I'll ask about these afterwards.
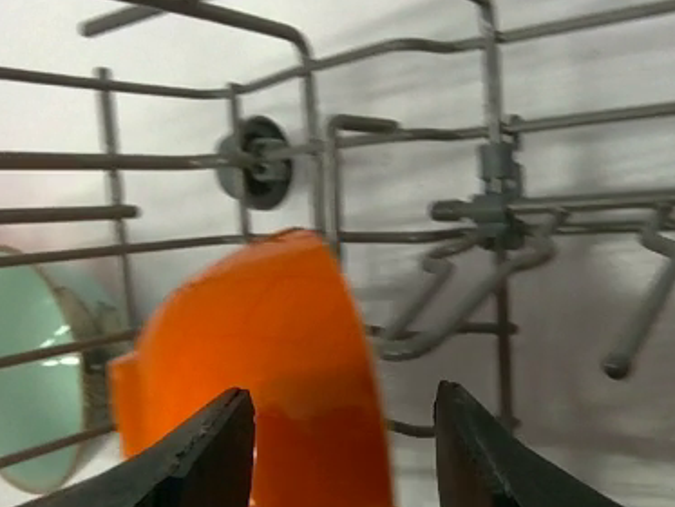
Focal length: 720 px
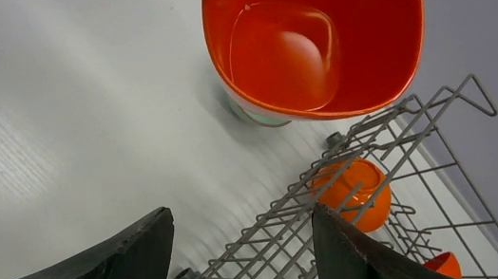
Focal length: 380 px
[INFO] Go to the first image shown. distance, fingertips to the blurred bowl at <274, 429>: 2.4 cm
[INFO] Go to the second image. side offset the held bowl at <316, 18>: right: 4.8 cm
